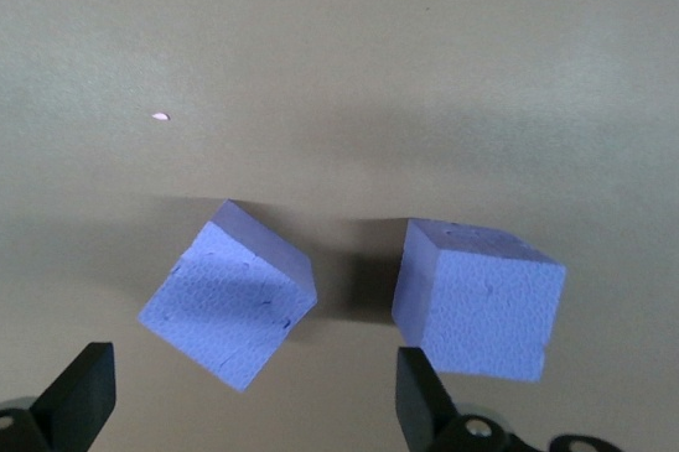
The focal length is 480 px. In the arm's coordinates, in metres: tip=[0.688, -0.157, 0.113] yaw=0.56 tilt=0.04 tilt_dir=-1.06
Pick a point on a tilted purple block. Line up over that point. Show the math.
Tilted purple block: pixel (231, 295)
Spot straight below the gripper: (264, 310)
Gap right in the image ≈ -0.015 m
Gap up in the image ≈ 0.008 m
Image right, in the arm's axes = (cos(yaw), sin(yaw)) = (cos(0.56), sin(0.56)) = (0.847, 0.531)
Image up, in the arm's axes = (-sin(yaw), cos(yaw)) = (-0.531, 0.847)
Move = gap right · image right + gap up · image up = -0.015 · (0.847, 0.531) + 0.008 · (-0.531, 0.847) = (-0.017, -0.001) m
Goal = tip + move = (0.688, -0.157) + (-0.017, -0.001) = (0.671, -0.158) m
Length of the move = √((-0.017)² + (-0.001)²) = 0.017 m
Lined up before the move (within 0.02 m)? 0.017 < 0.02, so yes
